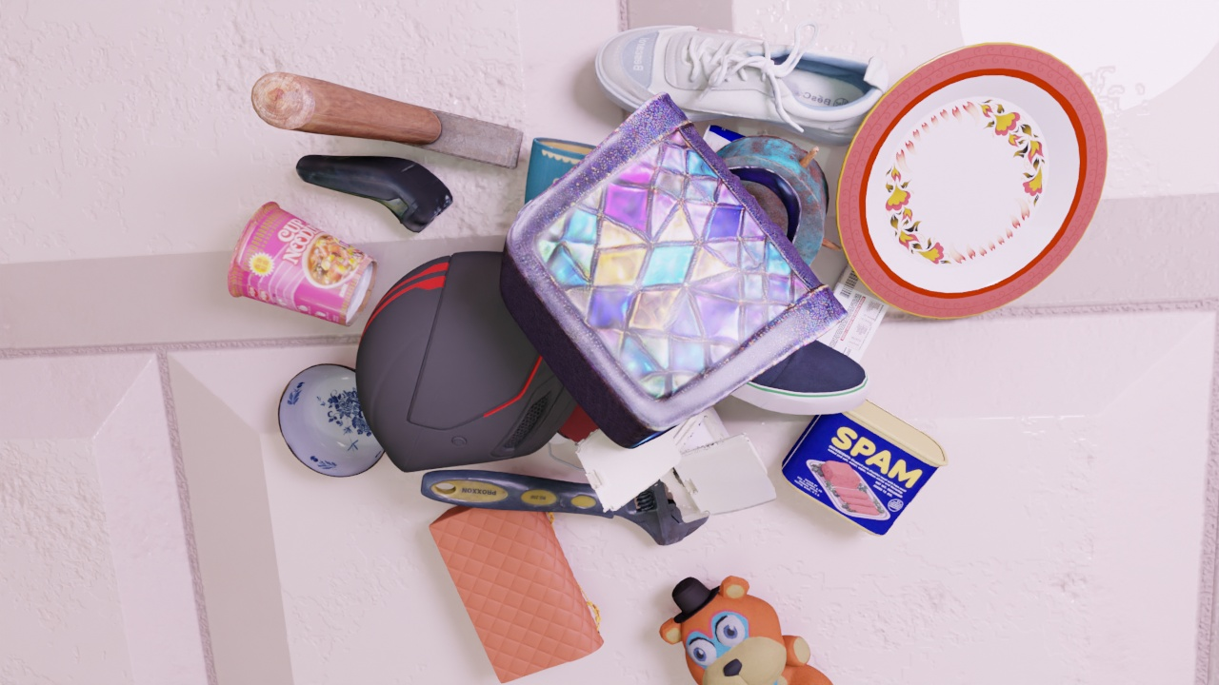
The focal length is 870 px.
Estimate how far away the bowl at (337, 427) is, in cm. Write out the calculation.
Endpoints: (307, 368), (346, 477)
Physical span ≈ 11.4 cm
Span in the image = √((346 - 307)² + (477 - 368)²) = 116 px
Distance from the camera = focal length · physical span / span in the image = 870 · 11.4 / 116 = 85.5 cm
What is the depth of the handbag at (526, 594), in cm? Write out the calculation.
Endpoints: (459, 506), (537, 672)
Physical span ≈ 18.0 cm
Span in the image = √((537 - 459)² + (672 - 506)²) = 183 px
Distance from the camera = focal length · physical span / span in the image = 870 · 18.0 / 183 = 85.6 cm
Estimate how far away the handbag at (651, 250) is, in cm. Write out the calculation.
Endpoints: (563, 176), (739, 390)
Physical span ≈ 20.3 cm
Span in the image = √((739 - 563)² + (390 - 176)²) = 277 px
Distance from the camera = focal length · physical span / span in the image = 870 · 20.3 / 277 = 63.8 cm
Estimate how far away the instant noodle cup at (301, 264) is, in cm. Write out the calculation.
Endpoints: (237, 241), (368, 295)
Physical span ≈ 13.2 cm
Span in the image = √((368 - 237)² + (295 - 241)²) = 142 px
Distance from the camera = focal length · physical span / span in the image = 870 · 13.2 / 142 = 80.9 cm
